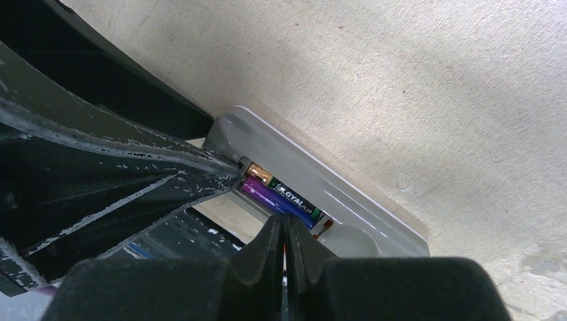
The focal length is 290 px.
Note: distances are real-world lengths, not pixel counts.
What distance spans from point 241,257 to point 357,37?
0.10 m

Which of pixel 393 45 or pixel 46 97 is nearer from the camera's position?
pixel 46 97

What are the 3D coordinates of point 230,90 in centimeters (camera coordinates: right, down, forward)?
(-3.1, -3.9, 15.4)

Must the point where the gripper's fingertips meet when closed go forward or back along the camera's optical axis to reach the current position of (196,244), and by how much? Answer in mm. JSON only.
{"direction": "forward", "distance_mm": 58}

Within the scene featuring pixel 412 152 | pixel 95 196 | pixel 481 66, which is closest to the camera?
pixel 95 196

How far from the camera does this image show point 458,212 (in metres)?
0.15

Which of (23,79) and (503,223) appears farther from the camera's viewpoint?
(503,223)

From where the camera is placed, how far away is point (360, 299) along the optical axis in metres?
0.03

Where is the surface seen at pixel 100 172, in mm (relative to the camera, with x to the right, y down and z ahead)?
(-59, 2, 91)

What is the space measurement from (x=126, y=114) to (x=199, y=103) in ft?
0.14

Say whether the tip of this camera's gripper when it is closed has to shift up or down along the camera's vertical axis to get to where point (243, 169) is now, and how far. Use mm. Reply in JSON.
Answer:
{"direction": "up", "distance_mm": 24}

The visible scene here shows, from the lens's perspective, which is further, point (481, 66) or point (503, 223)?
point (503, 223)

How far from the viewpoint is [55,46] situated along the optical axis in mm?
96

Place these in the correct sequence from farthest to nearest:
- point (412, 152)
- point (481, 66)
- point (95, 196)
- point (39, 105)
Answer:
point (412, 152) → point (481, 66) → point (95, 196) → point (39, 105)

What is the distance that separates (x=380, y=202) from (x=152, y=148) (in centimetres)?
11.6

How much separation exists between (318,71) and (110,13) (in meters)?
0.12

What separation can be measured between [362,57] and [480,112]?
2.23 inches

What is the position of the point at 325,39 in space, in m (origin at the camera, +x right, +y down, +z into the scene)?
(0.016, -0.057, 0.131)

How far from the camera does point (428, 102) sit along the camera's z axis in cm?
13.0

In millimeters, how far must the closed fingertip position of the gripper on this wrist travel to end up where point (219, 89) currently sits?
75

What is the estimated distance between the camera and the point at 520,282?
0.15 metres

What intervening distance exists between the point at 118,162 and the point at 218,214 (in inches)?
4.18

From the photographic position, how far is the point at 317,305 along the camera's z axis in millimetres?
42

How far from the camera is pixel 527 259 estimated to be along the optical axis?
147 millimetres

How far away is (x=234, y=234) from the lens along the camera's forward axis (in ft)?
0.64

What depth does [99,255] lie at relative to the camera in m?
0.11

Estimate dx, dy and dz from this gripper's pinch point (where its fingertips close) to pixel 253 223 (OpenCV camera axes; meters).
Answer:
(-0.021, 0.011, 0.039)
